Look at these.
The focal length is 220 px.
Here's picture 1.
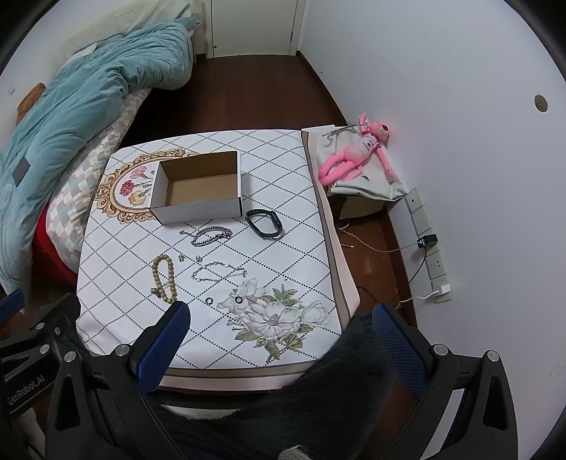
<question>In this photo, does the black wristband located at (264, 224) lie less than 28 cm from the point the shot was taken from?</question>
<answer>No.</answer>
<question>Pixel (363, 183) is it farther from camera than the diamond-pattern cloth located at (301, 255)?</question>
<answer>Yes.</answer>
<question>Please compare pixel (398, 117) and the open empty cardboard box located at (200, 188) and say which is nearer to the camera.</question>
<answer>open empty cardboard box located at (200, 188)</answer>
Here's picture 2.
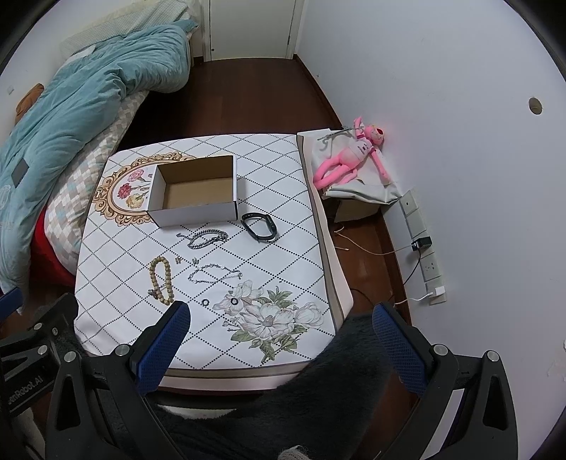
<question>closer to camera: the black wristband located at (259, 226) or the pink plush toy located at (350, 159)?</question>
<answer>black wristband</answer>
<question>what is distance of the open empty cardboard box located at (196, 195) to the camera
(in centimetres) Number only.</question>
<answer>45.0</answer>
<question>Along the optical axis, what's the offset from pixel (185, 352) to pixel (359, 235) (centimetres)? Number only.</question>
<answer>63.0</answer>
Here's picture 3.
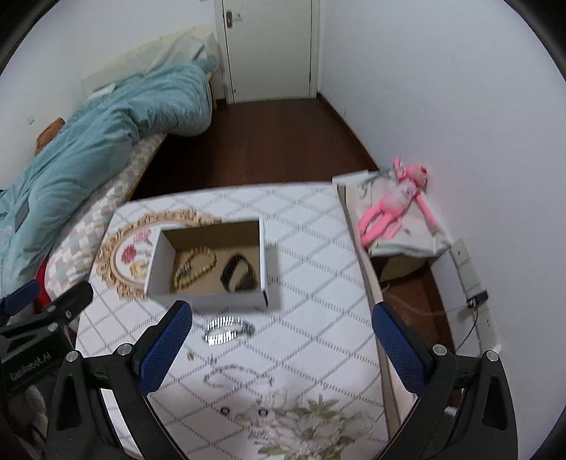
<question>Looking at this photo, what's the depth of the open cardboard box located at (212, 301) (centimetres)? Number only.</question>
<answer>29.0</answer>
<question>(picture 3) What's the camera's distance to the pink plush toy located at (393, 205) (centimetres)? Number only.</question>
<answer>72.1</answer>
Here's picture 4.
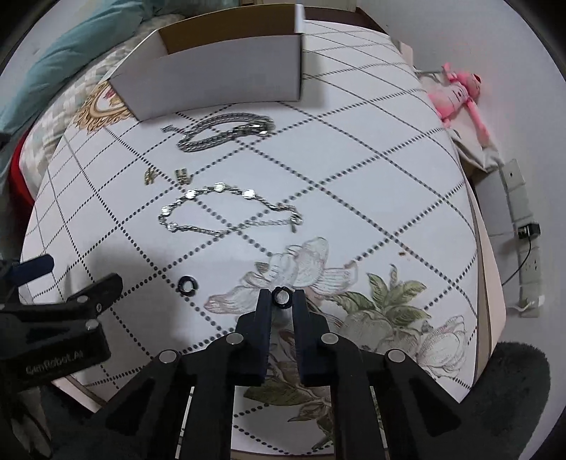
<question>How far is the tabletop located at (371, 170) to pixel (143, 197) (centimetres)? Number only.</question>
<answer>18.1</answer>
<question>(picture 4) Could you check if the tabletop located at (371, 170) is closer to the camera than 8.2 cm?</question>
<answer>No.</answer>
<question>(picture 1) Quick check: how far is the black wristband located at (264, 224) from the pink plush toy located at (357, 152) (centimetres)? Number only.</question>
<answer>61.4</answer>
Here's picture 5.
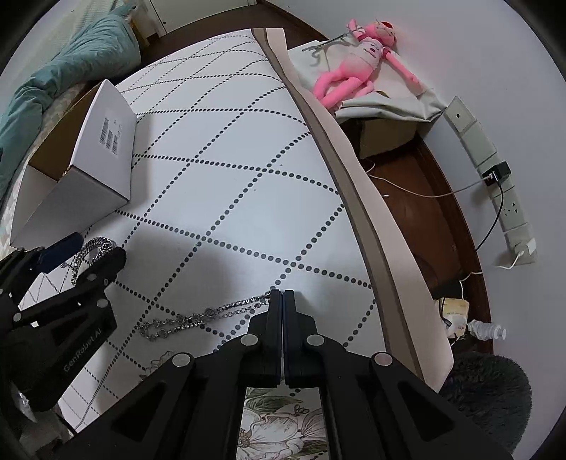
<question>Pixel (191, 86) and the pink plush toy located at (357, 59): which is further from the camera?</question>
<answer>pink plush toy located at (357, 59)</answer>
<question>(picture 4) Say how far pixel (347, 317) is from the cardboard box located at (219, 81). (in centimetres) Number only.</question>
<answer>20.3</answer>
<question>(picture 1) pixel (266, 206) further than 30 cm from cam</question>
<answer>Yes.</answer>
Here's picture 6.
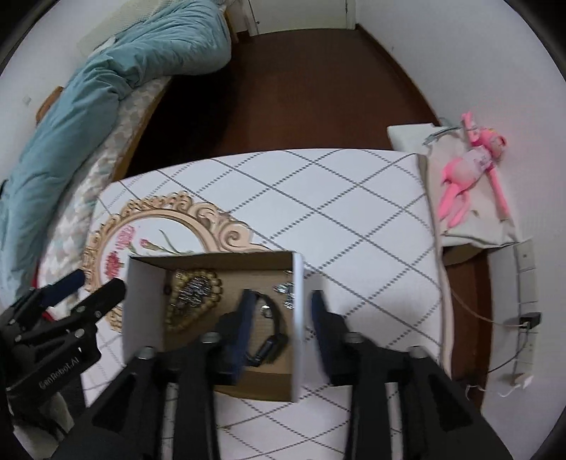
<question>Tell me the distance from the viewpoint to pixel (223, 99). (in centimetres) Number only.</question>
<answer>97.0</answer>
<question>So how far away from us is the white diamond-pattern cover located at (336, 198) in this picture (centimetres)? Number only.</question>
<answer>24.3</answer>
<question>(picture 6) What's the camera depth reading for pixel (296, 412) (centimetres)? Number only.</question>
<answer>18.2</answer>
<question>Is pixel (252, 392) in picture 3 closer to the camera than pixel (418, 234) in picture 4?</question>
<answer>No.</answer>
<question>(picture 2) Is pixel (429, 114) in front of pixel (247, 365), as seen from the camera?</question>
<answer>No.</answer>
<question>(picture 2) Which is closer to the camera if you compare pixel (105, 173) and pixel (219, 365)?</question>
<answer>pixel (219, 365)</answer>
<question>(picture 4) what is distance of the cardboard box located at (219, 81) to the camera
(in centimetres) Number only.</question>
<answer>14.3</answer>
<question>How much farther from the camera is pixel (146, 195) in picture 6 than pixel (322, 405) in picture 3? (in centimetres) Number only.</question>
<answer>5.7</answer>
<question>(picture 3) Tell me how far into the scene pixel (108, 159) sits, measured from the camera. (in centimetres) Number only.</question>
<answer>45.5</answer>
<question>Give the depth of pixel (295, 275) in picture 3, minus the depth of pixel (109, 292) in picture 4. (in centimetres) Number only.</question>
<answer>25.4</answer>
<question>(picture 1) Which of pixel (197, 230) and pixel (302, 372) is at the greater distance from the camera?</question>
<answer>pixel (197, 230)</answer>
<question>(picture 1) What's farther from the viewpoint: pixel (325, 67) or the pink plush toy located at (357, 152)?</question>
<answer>pixel (325, 67)</answer>
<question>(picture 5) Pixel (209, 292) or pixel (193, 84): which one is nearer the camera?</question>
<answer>pixel (209, 292)</answer>
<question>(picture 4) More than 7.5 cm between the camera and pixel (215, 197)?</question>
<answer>Yes.</answer>
